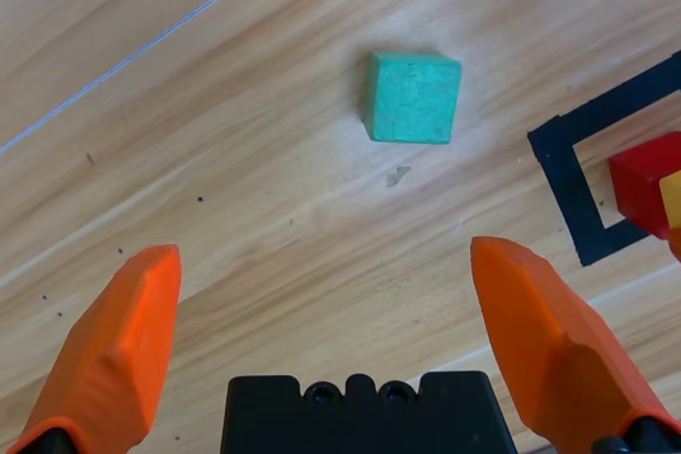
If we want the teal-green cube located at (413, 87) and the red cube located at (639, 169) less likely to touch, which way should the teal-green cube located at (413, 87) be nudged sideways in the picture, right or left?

left

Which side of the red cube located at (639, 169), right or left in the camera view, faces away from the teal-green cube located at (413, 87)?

right

